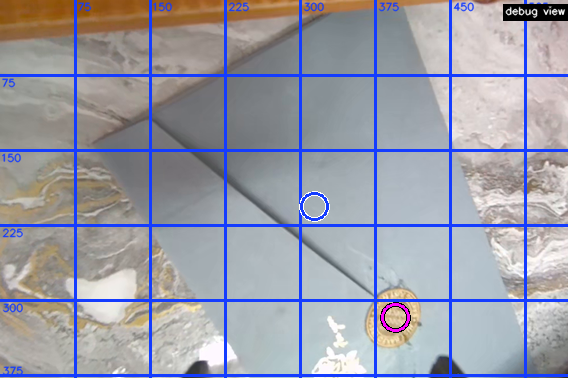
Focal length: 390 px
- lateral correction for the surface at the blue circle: Left by 0.003 m
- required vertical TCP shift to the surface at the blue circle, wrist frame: Up by 0.008 m
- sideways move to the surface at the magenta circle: Right by 0.031 m
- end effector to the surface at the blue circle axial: 0.058 m
